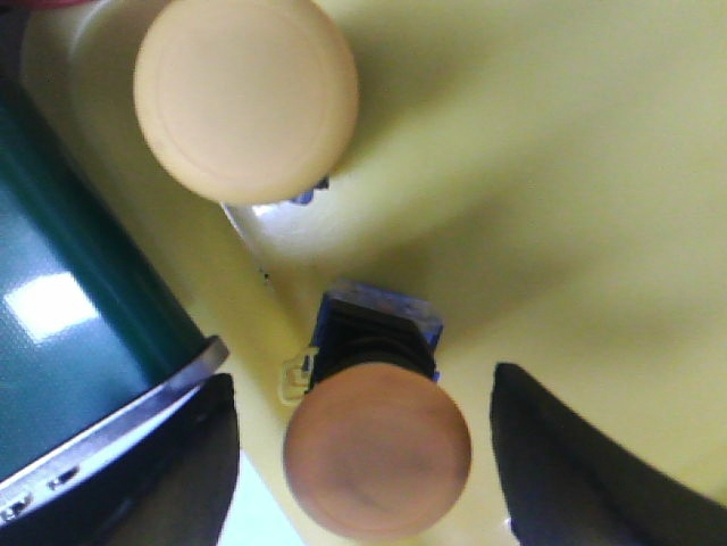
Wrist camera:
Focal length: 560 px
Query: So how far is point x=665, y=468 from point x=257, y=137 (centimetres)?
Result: Straight line: 18.4 centimetres.
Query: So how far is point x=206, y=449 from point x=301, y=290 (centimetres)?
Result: Straight line: 9.0 centimetres.
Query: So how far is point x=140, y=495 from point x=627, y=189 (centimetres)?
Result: Straight line: 16.3 centimetres.
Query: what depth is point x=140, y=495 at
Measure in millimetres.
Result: That's 72 millimetres.
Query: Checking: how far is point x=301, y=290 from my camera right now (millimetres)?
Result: Depth: 182 millimetres.
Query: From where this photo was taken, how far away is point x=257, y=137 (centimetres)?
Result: 9.9 centimetres.
